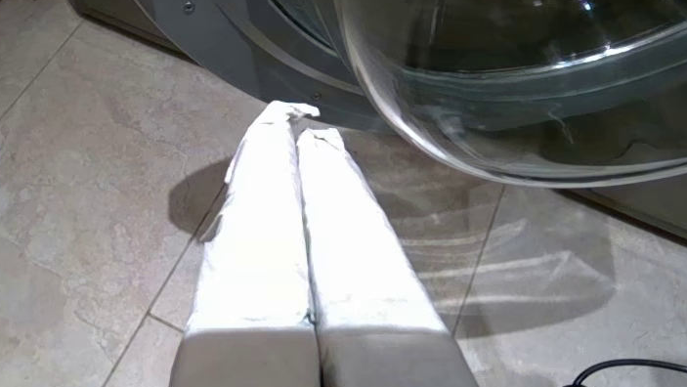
Query: Find a tiled floor. Give the pixel, then the depth in inches.
Result: [1, 254], 30.9 inches
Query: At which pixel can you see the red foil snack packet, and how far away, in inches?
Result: I can't tell, because I don't see any red foil snack packet.
